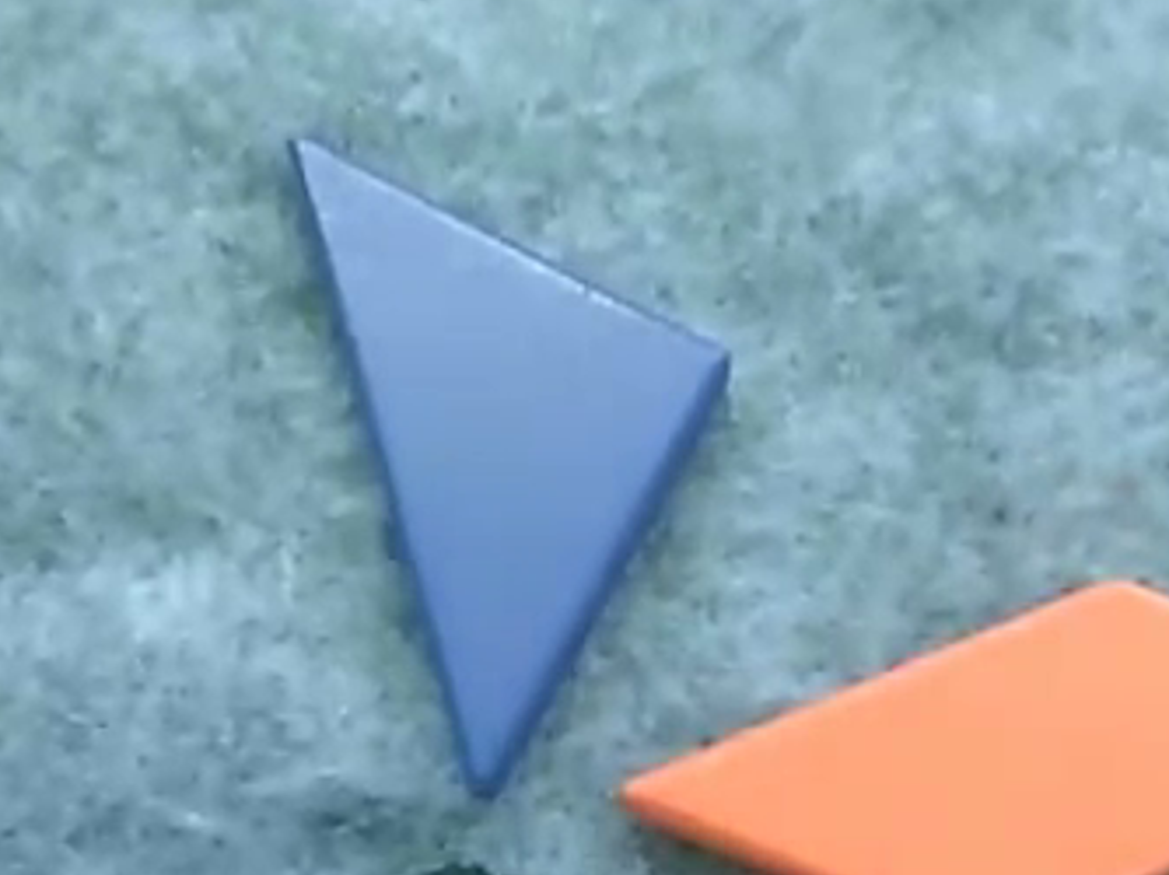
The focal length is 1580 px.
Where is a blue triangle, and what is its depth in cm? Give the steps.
Position in the image: (502, 421)
Opposite edges: (382, 470), (726, 376)
Size in pixels = √((726 - 382)² + (470 - 376)²) = 357 px
True size ≈ 3.4 cm
Depth = focal length × true size / size in pixels = 1580 × 3.4 / 357 = 15.0 cm
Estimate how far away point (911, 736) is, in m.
0.144
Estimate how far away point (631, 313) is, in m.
0.153
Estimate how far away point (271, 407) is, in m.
0.159
